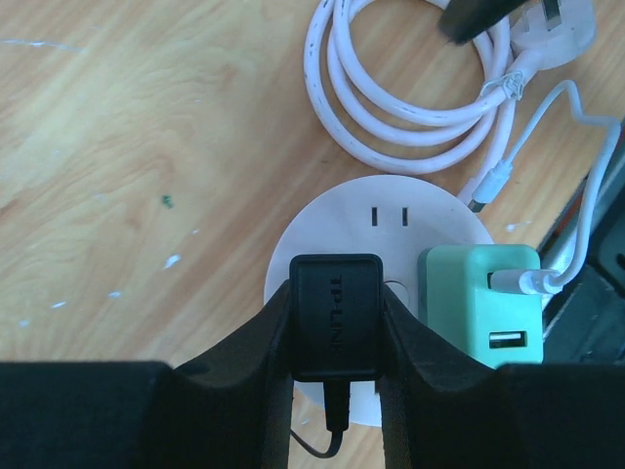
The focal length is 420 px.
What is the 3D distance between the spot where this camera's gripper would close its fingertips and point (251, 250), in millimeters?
56

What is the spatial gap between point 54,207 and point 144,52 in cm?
7.4

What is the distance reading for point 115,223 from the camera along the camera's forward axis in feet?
0.59

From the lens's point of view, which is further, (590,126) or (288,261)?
(590,126)

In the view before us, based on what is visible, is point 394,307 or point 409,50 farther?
point 409,50

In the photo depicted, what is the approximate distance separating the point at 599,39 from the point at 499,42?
0.236ft

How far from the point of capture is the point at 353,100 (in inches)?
7.56

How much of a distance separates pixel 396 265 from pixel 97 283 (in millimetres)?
123

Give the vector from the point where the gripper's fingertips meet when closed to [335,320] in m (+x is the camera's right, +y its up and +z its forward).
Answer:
(-0.004, -0.003, -0.036)

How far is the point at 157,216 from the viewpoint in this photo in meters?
0.18

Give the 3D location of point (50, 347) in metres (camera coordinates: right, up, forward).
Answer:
(-0.105, -0.045, 0.175)

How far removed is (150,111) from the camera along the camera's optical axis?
0.18 m

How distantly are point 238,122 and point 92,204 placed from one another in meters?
0.07

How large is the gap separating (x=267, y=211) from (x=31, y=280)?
0.10 metres

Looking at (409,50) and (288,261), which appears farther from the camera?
(409,50)

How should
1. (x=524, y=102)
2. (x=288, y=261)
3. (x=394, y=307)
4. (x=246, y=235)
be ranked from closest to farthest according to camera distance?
(x=394, y=307)
(x=288, y=261)
(x=246, y=235)
(x=524, y=102)

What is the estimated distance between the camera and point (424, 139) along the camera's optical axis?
198 mm

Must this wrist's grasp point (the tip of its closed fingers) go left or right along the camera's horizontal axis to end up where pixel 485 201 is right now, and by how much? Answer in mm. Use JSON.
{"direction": "right", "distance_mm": 63}

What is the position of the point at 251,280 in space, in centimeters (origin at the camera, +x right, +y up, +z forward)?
(-2.7, -2.0, 18.8)

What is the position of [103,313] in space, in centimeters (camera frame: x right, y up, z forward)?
(-8.6, -3.2, 17.8)

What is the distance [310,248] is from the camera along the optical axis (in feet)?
0.54

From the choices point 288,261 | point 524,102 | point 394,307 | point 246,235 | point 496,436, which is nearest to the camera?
point 496,436

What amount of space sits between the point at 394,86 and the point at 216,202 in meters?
0.10

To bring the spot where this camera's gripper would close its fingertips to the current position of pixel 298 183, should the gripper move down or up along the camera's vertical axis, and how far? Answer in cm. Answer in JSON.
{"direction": "up", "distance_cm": 4.3}

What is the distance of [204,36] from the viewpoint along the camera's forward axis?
0.615ft

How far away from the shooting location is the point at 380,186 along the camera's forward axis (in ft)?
0.55

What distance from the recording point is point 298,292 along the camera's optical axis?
114mm
